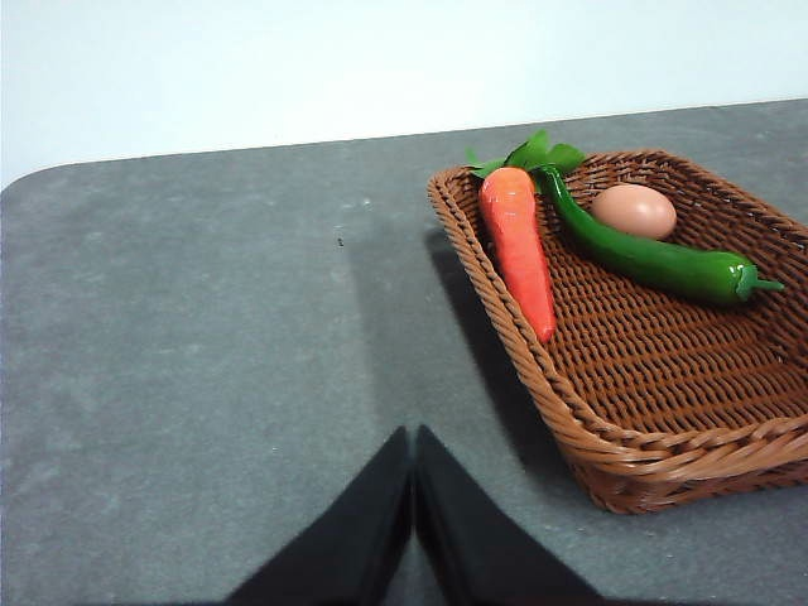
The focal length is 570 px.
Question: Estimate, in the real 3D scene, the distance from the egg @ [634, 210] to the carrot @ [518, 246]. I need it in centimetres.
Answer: About 10.2 centimetres apart.

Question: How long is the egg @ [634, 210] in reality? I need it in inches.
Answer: Probably 2.3 inches.

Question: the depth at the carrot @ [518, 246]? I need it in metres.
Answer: 0.362 metres, roughly.

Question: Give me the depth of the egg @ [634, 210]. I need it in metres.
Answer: Somewhere near 0.403 metres.

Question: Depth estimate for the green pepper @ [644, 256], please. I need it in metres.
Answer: It's 0.369 metres away.

